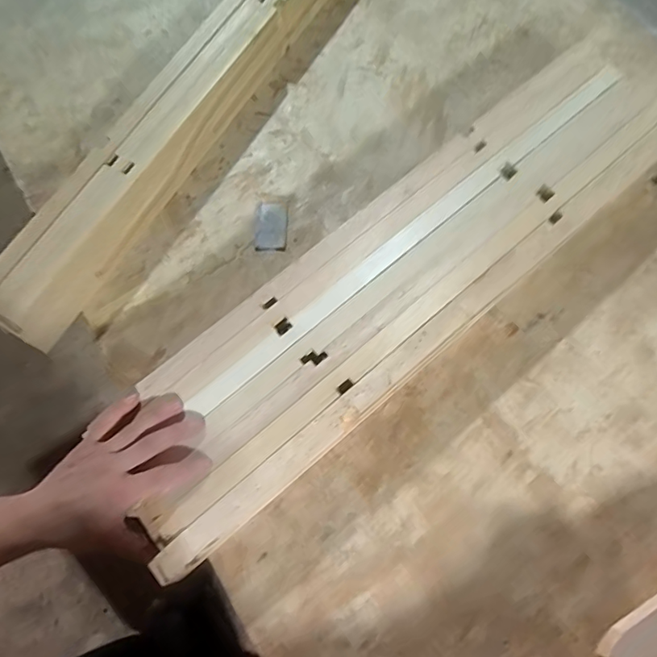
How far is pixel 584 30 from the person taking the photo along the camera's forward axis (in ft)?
2.686

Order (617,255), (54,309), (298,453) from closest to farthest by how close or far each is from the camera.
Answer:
(298,453) < (54,309) < (617,255)

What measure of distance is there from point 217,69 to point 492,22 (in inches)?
18.15

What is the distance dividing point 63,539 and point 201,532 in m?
0.125

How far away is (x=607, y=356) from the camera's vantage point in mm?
608

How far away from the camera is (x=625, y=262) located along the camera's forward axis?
2.181ft

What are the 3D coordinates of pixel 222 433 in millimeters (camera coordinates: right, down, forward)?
(-110, 109, 504)

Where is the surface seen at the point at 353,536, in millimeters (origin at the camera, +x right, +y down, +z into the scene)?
(28, 230, 531)

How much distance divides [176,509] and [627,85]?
2.493 feet

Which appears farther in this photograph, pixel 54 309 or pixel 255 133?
pixel 255 133

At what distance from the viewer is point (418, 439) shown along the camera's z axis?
570 millimetres

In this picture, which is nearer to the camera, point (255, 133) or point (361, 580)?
point (361, 580)

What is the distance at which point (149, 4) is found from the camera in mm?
870

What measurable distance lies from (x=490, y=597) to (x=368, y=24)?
0.854 m

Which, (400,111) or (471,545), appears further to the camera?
(400,111)

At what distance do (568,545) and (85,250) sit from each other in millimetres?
657

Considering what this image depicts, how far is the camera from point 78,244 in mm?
606

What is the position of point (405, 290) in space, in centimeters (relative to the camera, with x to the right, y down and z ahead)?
(8.6, -4.2, 55.9)

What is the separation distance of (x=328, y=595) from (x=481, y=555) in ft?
0.559

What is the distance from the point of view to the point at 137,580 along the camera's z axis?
1311 mm

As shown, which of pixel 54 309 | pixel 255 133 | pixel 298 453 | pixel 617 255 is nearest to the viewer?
pixel 298 453

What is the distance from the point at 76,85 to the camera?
0.830 m

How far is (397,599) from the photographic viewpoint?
0.504m
